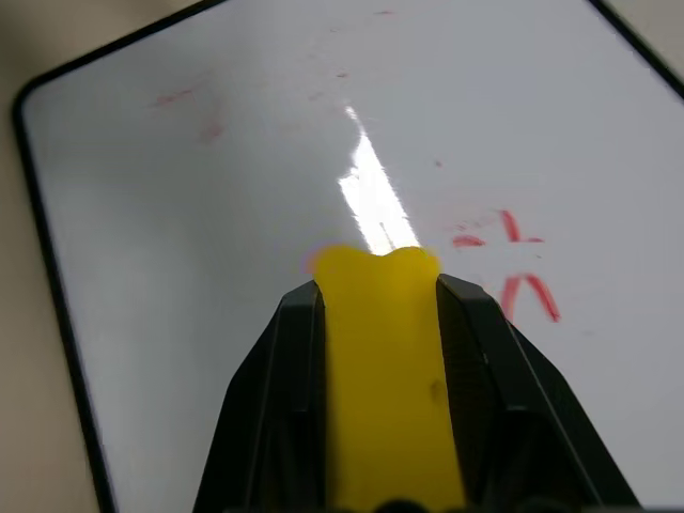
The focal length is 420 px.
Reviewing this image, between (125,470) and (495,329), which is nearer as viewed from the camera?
(495,329)

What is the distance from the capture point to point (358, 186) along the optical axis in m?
0.13

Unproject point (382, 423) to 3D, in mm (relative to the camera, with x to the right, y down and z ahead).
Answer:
(9, 32, 81)

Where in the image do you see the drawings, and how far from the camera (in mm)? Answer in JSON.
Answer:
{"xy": [543, 298], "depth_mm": 119}

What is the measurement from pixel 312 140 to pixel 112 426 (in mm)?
104

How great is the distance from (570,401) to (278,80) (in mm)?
130

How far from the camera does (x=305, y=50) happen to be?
14.9 centimetres

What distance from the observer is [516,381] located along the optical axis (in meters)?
0.06

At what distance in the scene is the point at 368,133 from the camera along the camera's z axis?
138 mm

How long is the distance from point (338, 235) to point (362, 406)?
0.06 m

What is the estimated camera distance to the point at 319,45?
14.9cm

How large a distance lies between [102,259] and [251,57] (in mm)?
86

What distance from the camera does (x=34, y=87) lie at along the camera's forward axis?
0.15 metres

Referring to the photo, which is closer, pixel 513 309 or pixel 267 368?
pixel 267 368

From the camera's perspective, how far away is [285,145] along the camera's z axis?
0.455 ft

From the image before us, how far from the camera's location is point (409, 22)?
0.488 feet

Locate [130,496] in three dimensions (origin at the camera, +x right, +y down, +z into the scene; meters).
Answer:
(-0.055, 0.065, 0.112)

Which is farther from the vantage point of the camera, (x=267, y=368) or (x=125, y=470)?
(x=125, y=470)
